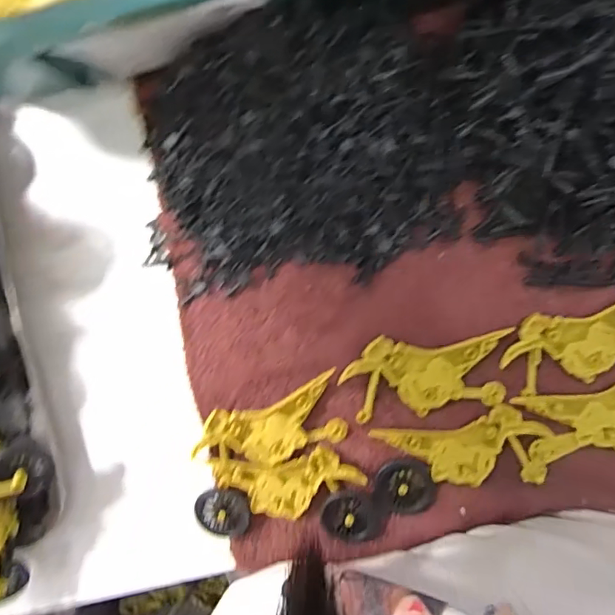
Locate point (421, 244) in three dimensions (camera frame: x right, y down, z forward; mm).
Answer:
(70, -39, 314)

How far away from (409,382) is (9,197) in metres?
0.285

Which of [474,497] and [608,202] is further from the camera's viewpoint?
[474,497]

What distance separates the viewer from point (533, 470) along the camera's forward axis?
0.328 m

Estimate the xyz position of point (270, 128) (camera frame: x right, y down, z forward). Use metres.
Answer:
(-0.021, -0.099, 0.283)

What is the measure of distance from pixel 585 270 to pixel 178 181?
25.2 cm

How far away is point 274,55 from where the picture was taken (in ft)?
0.886

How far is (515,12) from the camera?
0.265m

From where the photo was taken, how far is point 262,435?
1.106ft

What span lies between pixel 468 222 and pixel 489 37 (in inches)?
4.02

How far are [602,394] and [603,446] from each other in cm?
3.4

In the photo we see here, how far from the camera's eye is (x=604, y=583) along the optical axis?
0.744 ft

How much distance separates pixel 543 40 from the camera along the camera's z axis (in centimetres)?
26.7

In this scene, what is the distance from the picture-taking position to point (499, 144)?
0.944ft

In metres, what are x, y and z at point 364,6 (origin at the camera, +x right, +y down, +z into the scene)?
(0.031, -0.165, 0.281)

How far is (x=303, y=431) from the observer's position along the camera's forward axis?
335 millimetres

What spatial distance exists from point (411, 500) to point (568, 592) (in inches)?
4.70

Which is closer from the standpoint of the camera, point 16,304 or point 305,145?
point 305,145

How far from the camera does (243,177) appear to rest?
0.298 meters

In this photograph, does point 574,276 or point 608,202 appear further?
point 574,276

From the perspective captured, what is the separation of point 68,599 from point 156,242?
26.9 centimetres
